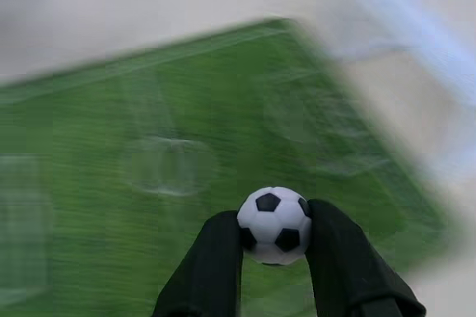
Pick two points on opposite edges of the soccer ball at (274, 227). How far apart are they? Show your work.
Real span ≈ 2.2 cm
Edge pixels: (274, 187), (274, 264)
Span in the image = 264 − 187 = 77 px
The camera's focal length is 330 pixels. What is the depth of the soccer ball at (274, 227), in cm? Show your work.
Distance = focal length × real span ÷ span in the image = 330 × 2.2 ÷ 77 = 9.4 cm
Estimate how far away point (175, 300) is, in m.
0.062
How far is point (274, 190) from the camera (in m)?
0.095
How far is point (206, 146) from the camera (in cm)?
18.8
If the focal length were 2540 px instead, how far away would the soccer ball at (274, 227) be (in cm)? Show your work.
Distance = focal length × real span ÷ span in the image = 2540 × 2.2 ÷ 77 = 72.6 cm
